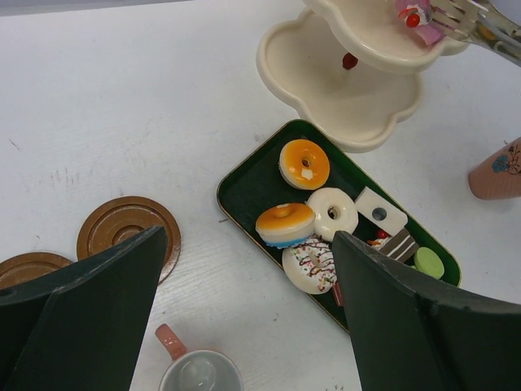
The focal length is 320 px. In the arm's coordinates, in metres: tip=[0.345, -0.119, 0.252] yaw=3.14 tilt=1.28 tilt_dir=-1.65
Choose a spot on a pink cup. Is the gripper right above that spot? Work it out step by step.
Pink cup: at (198, 370)
Going straight down, the gripper lands at: (206, 289)
Offset right in the image: about -0.007 m
Offset up in the image: about -0.076 m
Image right, in the arm's axes = (cos(yaw), sin(yaw)) = (cos(3.14), sin(3.14)) = (-1.000, 0.002)
Image up, in the arm's axes = (-sin(yaw), cos(yaw)) = (-0.002, -1.000)
Move = offset right * image right + offset up * image up = -0.007 * (-1.000, 0.002) + (-0.076) * (-0.002, -1.000) = (0.007, 0.076) m
New position = tip + move = (0.345, -0.119) + (0.007, 0.076) = (0.352, -0.043) m
Length of the move = sqrt(0.007^2 + 0.076^2) = 0.076 m
Lined up (within 0.02 m)? 0.076 >= 0.02, so no
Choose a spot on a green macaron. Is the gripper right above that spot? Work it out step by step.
Green macaron: at (427, 262)
Going straight down, the gripper lands at: (206, 289)
Offset right in the image: about 0.286 m
Offset up in the image: about 0.041 m
Image right, in the arm's axes = (cos(yaw), sin(yaw)) = (cos(3.14), sin(3.14)) = (-1.000, 0.002)
Image up, in the arm's axes = (-sin(yaw), cos(yaw)) = (-0.002, -1.000)
Move = offset right * image right + offset up * image up = 0.286 * (-1.000, 0.002) + 0.041 * (-0.002, -1.000) = (-0.286, -0.040) m
New position = tip + move = (0.345, -0.119) + (-0.286, -0.040) = (0.059, -0.159) m
Length of the move = sqrt((-0.286)^2 + (-0.040)^2) = 0.289 m
Lined up (within 0.02 m)? 0.289 >= 0.02, so no
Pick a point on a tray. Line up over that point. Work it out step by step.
Tray: at (254, 187)
Going straight down, the gripper lands at: (206, 289)
Offset right in the image: about 0.052 m
Offset up in the image: about 0.129 m
Image right, in the arm's axes = (cos(yaw), sin(yaw)) = (cos(3.14), sin(3.14)) = (-1.000, 0.002)
Image up, in the arm's axes = (-sin(yaw), cos(yaw)) = (-0.002, -1.000)
Move = offset right * image right + offset up * image up = 0.052 * (-1.000, 0.002) + 0.129 * (-0.002, -1.000) = (-0.052, -0.129) m
New position = tip + move = (0.345, -0.119) + (-0.052, -0.129) = (0.293, -0.248) m
Length of the move = sqrt((-0.052)^2 + (-0.129)^2) = 0.139 m
Lined up before moving (within 0.02 m)? 0.139 >= 0.02, so no
